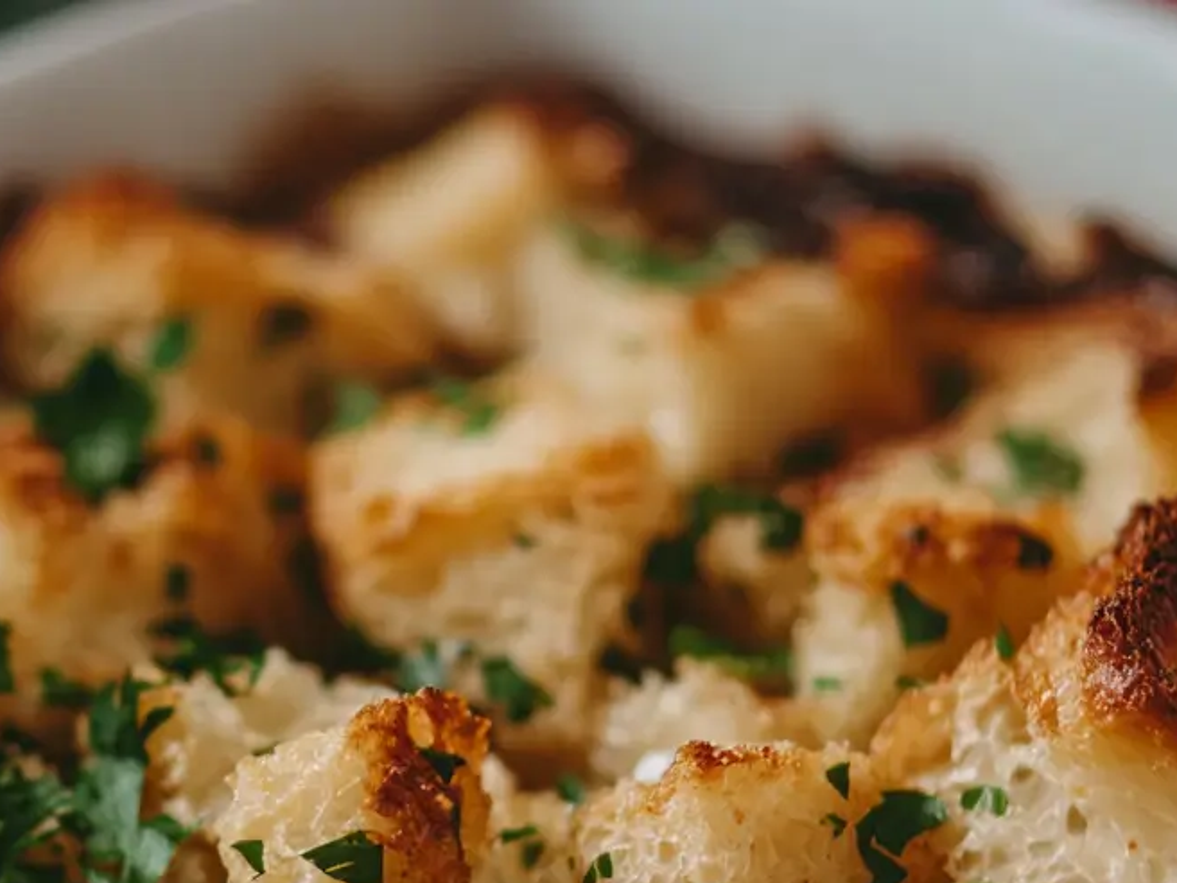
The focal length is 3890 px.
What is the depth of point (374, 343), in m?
0.45
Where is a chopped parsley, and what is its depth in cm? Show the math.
Position in the image: (664, 257)
Edge pixels: (576, 252), (761, 257)
Size in pixels = sqrt((761 - 576)^2 + (257 - 252)^2) = 185 px
Physical size ≈ 2.2 cm
Depth = focal length * physical size / size in pixels = 3890 * 2.2 / 185 = 46.3 cm
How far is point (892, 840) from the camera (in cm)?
35.2
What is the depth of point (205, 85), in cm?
48.1
